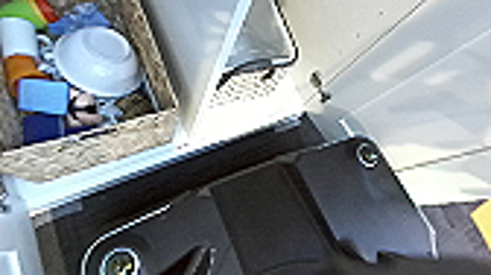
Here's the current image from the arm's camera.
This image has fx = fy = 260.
Q: Suppose you trimmed away the left half of the picture. Would most of the woven basket seen at (42,162) remain?
A: no
Q: If the right half of the photo were blacked out, could you still see the white bowl seen at (94,62)?
A: yes
